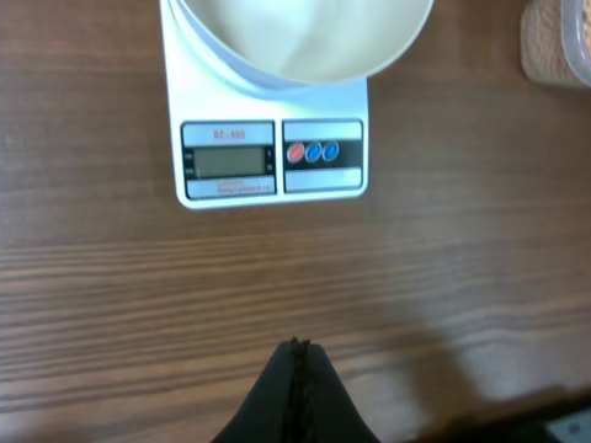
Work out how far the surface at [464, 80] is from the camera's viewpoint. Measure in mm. 369 millimeters
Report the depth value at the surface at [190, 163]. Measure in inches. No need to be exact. 11 inches
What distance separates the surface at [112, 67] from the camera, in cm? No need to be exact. 28 centimeters
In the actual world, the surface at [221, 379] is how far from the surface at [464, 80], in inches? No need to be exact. 13 inches
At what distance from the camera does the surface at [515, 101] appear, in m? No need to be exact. 0.39 meters
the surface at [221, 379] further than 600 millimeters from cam nope
